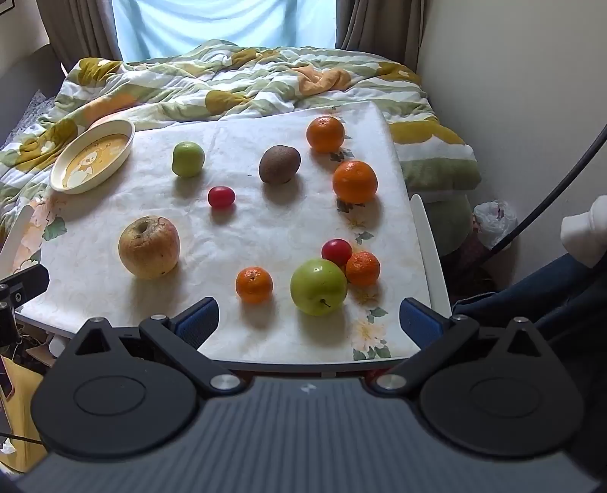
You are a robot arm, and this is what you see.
> Suppose the large yellow apple at 148,247 and the kiwi swapped positions. From the camera's view, which side of the large yellow apple at 148,247 would the kiwi sit on, right or left?
left
> When adding a border on one side to centre the large yellow apple at 148,247, which side gets the border, left or right?
left
